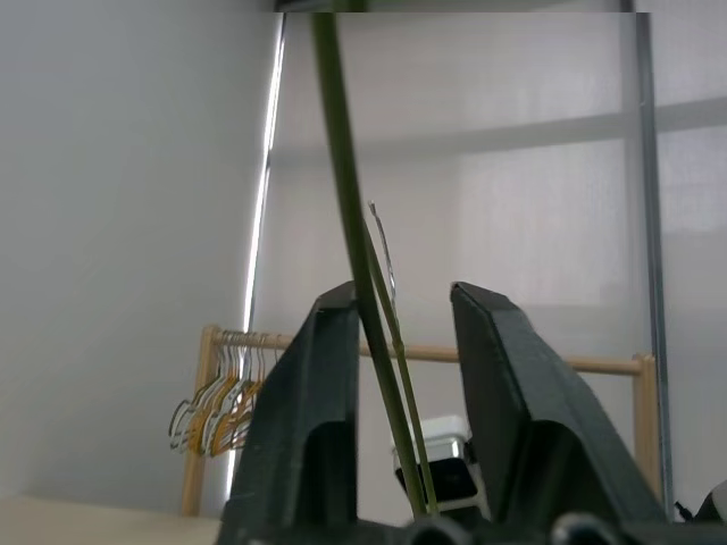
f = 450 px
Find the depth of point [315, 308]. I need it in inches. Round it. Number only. 3
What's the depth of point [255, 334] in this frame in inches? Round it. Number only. 33
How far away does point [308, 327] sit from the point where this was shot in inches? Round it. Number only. 3
